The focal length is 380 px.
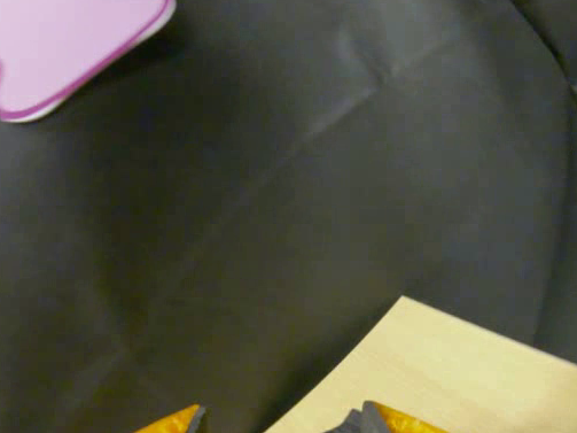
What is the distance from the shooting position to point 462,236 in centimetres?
34.4

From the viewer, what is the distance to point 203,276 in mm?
263

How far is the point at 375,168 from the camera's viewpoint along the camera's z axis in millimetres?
319

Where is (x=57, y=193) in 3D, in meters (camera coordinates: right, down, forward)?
(-0.147, -0.021, 0.203)

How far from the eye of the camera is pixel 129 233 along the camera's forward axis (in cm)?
23.0

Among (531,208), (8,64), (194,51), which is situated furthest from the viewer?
(531,208)

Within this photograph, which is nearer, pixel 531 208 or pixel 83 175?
pixel 83 175

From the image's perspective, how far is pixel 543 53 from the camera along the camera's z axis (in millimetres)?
341

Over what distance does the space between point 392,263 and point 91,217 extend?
256 millimetres

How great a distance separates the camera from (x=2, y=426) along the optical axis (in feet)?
0.530

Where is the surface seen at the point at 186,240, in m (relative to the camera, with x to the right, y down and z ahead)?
(-0.073, 0.019, 0.255)

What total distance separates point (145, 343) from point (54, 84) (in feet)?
0.719

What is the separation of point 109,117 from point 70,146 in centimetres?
3.5

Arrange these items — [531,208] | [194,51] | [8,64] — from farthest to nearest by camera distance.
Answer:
[531,208], [194,51], [8,64]

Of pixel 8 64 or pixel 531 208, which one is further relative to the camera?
pixel 531 208

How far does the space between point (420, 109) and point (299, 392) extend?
322mm

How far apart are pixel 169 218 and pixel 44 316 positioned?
0.377 feet

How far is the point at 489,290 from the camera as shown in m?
0.357

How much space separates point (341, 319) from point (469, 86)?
0.294m

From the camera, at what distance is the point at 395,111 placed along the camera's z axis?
0.321m

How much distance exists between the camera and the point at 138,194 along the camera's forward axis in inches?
9.23

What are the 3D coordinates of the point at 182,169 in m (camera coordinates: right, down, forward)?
(-0.075, -0.039, 0.253)

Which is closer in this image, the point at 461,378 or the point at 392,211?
the point at 461,378
